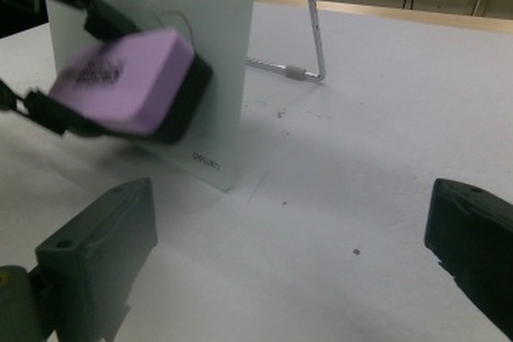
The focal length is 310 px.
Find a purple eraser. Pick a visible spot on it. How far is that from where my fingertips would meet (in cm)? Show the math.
Where the fingertips would meet: pixel (286, 188), depth ≈ 11.2 cm
Purple eraser: pixel (118, 83), depth ≈ 15.1 cm
Forward = object depth − fingertip depth = 15.1 − 11.2 = 3.9 cm
Right of the fingertips ≈ -7.9 cm
Down from the fingertips ≈ -4.9 cm
Total distance = √(forward² + right² + down²) = √(3.9² + (-7.9)² + (-4.9)²) = 10.1 cm
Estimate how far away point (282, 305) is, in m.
0.133
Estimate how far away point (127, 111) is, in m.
0.136
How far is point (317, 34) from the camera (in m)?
0.230
